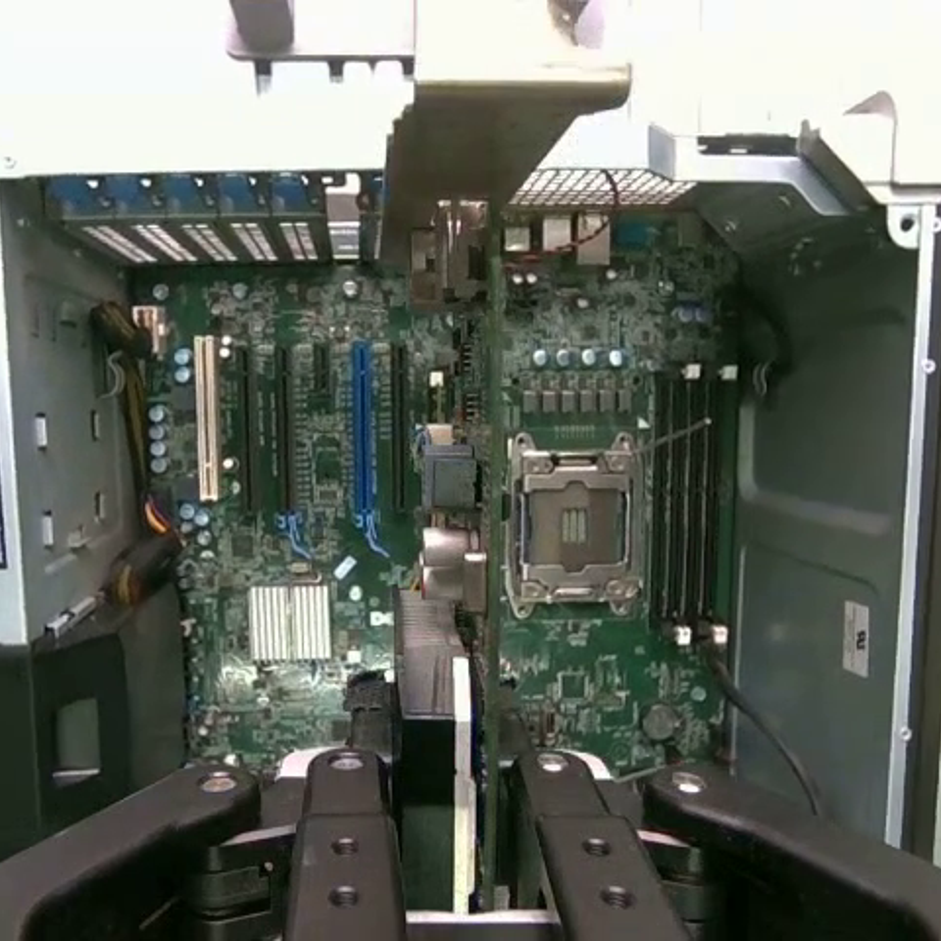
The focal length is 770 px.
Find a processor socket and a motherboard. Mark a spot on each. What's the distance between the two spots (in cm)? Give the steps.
Processor socket: pixel (575, 534), depth ≈ 42.6 cm
Motherboard: pixel (322, 402), depth ≈ 41.6 cm
Gap across the image ≈ 15.6 cm
Depth gap = 42.6 − 41.6 = 1.0 cm
Distance = √(gap across the image² + depth gap²) = √(15.6² + 1.0²) = 15.6 cm
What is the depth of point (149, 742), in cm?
34.3
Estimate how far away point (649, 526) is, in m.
0.43
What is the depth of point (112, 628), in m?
0.31
